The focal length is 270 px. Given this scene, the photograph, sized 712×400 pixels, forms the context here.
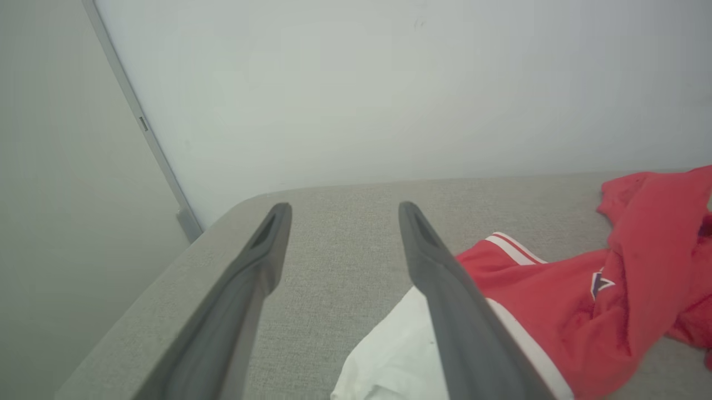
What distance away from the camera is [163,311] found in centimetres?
31.2

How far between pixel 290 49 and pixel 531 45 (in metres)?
0.477

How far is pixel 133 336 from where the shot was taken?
0.950 ft

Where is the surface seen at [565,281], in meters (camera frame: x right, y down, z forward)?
(0.168, 0.072, 0.208)

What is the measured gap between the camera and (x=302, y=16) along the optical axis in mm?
547

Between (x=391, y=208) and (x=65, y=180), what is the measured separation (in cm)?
67.1

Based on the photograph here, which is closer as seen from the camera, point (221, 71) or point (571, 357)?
point (571, 357)

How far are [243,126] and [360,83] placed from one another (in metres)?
0.317

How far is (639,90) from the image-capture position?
0.489m

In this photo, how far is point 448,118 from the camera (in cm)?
58.3

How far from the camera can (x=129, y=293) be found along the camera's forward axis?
661mm

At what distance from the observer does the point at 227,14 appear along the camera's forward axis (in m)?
0.568

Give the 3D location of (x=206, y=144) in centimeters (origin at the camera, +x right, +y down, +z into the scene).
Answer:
(-40.3, -12.8, 73.7)

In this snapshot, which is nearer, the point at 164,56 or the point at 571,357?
the point at 571,357

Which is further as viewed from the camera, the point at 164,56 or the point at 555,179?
the point at 164,56

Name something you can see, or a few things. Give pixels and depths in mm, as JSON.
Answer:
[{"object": "garment", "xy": [557, 289], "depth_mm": 202}]

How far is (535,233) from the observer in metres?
0.306

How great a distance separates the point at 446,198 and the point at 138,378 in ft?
1.367
